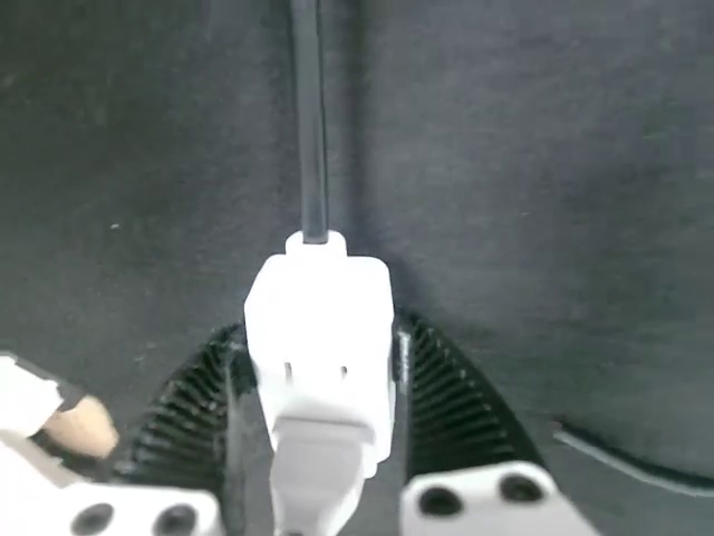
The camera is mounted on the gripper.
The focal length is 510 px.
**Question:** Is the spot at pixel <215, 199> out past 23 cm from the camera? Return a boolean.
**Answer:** false

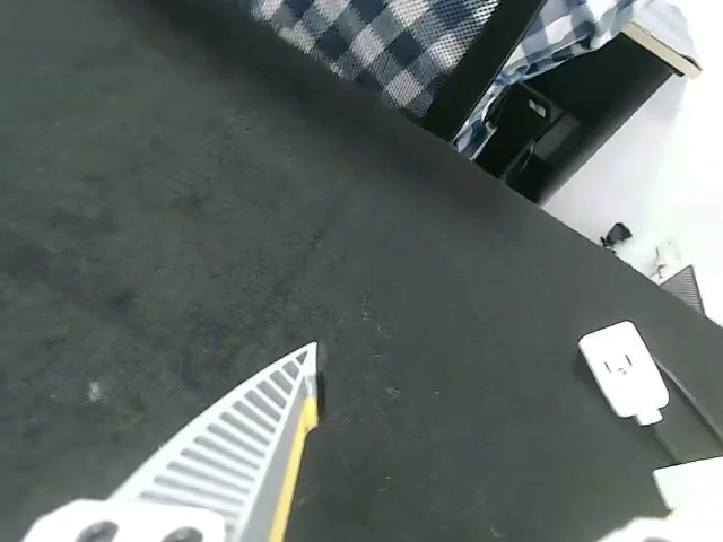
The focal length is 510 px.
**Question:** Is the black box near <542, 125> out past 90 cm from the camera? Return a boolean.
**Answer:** true

